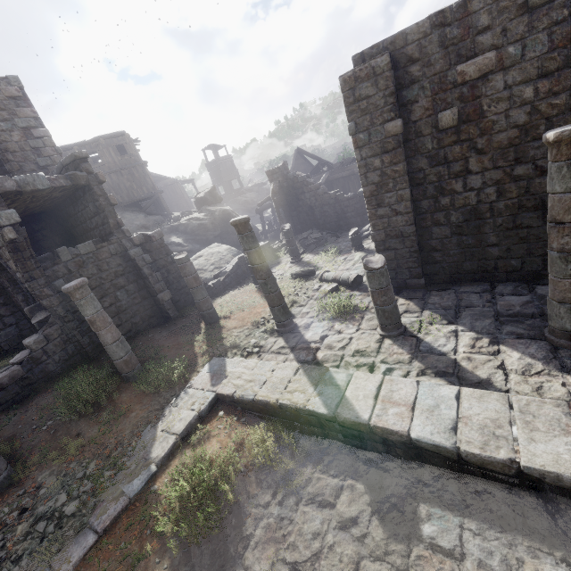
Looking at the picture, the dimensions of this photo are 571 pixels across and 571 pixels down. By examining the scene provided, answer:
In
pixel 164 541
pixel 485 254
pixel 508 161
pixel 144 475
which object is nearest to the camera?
pixel 164 541

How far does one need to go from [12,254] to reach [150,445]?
23.0ft

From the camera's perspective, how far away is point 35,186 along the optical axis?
28.5ft

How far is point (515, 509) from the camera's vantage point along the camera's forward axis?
382 centimetres

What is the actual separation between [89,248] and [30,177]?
2.66m

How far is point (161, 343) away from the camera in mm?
10578

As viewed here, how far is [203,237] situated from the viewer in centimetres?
2411

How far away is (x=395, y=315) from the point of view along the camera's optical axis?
24.1 feet

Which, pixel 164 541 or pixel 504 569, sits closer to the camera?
pixel 504 569

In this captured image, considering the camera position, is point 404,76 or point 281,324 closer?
point 404,76

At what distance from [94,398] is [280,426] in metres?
5.56

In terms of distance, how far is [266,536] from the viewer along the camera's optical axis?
4.52m

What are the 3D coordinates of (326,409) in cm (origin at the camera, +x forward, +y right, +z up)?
(557, 79, -243)

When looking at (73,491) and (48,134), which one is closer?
(73,491)

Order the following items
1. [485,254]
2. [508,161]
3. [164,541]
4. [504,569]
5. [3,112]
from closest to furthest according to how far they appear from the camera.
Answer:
[504,569] < [164,541] < [508,161] < [485,254] < [3,112]

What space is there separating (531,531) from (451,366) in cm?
282

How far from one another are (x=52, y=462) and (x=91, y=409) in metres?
1.41

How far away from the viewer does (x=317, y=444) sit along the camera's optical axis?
5.66 meters

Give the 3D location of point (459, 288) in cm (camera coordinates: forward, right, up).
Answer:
(865, 526, -9)

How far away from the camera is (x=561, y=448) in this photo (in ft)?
12.4

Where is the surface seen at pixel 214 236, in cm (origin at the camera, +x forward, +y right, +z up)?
(2430, -604, 414)

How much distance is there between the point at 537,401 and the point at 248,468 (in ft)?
16.9

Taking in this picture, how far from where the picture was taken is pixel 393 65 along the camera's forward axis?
7.16 meters
